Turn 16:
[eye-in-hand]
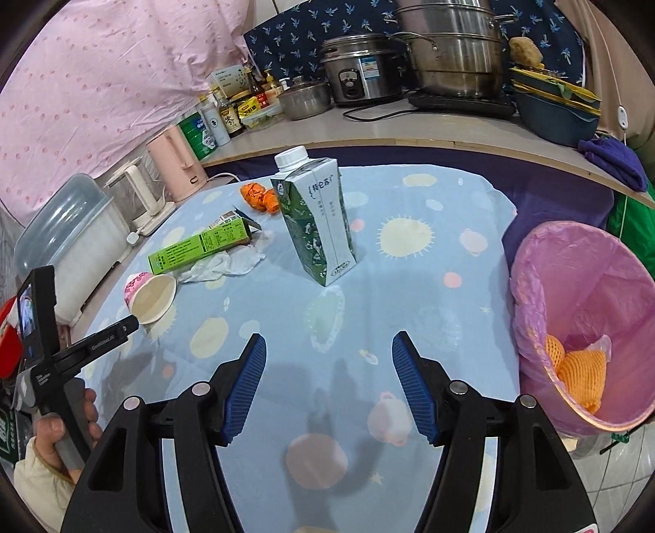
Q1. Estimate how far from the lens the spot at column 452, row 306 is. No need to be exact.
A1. Roughly 211 mm from the viewpoint.

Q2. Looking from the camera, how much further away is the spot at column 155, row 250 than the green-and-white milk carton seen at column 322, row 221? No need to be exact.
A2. 228 mm farther.

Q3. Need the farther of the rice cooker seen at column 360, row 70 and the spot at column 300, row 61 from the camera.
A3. The more distant is the spot at column 300, row 61.

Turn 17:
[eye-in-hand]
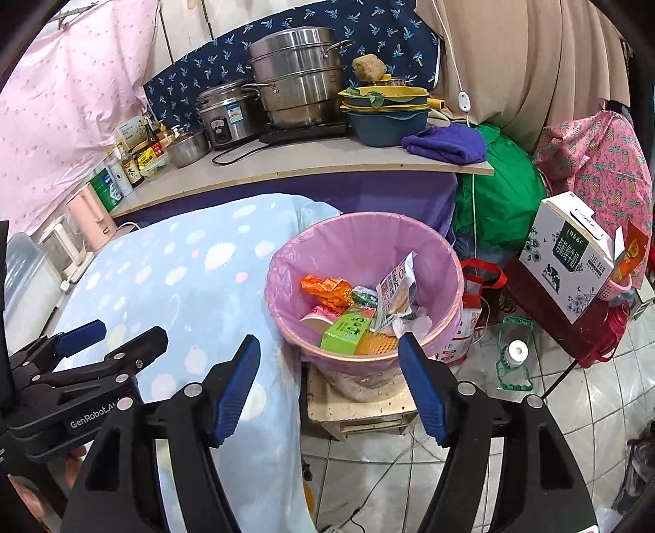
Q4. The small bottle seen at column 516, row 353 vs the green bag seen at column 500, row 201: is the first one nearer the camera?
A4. yep

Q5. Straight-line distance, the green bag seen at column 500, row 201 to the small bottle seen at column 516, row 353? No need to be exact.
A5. Around 390 mm.

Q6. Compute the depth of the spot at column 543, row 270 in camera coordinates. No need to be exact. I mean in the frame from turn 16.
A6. It's roughly 225 mm from the lens.

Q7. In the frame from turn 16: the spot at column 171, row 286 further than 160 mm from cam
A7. yep

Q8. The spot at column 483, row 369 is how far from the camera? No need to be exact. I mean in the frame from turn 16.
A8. I'd say 166 mm.

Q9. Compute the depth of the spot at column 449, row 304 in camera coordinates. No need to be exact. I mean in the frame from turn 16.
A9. The spot at column 449, row 304 sits about 212 mm away.

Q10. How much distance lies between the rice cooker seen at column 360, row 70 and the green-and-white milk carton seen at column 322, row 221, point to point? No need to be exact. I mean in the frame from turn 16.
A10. Roughly 683 mm.

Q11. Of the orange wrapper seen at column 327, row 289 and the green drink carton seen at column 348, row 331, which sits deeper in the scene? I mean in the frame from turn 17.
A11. That's the orange wrapper.

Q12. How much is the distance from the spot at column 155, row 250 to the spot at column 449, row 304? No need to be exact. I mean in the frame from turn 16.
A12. Best guess: 531 mm.

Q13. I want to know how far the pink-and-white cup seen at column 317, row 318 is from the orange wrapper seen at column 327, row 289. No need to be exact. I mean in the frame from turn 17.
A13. Somewhere around 48 mm.

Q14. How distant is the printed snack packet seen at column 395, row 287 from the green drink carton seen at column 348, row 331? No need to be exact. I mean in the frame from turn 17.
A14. roughly 117 mm

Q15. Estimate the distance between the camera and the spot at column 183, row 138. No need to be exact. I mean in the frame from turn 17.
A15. About 768 mm.

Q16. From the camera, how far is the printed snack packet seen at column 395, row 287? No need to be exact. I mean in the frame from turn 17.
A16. I'd estimate 370 mm.

